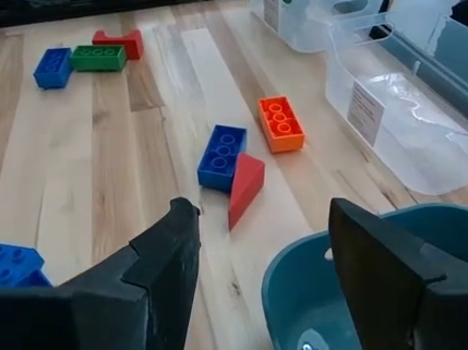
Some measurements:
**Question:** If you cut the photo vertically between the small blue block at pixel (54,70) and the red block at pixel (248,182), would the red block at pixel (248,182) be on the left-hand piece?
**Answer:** no

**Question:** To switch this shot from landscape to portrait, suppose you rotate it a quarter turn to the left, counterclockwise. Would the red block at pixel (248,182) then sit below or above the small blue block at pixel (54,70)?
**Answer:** above

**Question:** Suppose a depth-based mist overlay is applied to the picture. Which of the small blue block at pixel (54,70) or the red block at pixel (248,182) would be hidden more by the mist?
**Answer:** the small blue block

